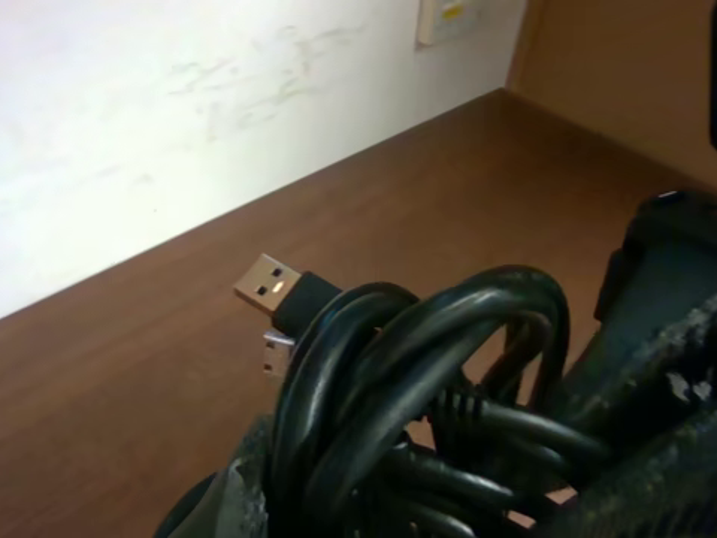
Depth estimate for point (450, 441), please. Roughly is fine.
Measured from the camera, point (450, 441) is 10 cm away.
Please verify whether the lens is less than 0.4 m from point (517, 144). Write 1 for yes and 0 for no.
0
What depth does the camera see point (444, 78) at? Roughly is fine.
Relative to the camera, point (444, 78) sits at a depth of 77 cm.
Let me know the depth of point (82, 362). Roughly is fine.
Measured from the camera, point (82, 362) is 48 cm away.
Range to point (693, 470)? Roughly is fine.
The depth of point (693, 470) is 9 cm.
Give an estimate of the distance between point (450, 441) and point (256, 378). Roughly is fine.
Point (450, 441) and point (256, 378) are 40 cm apart.
